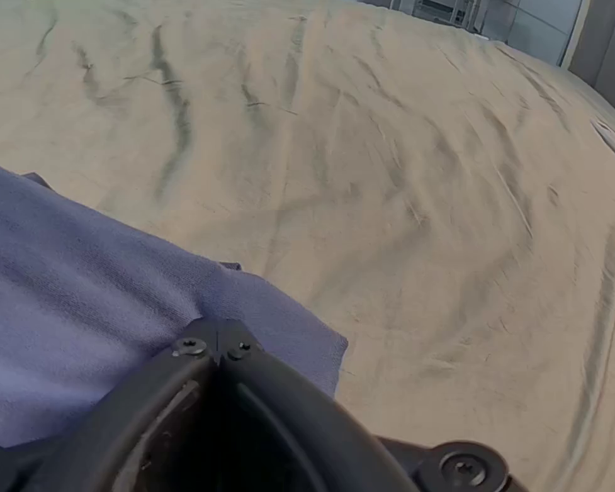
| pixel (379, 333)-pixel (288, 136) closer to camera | pixel (379, 333) |
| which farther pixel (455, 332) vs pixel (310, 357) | pixel (455, 332) |
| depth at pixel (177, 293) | 5.1 in |
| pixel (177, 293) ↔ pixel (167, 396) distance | 2.6 in |
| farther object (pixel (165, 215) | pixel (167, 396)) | pixel (165, 215) |
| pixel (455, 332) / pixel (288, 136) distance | 6.9 in |
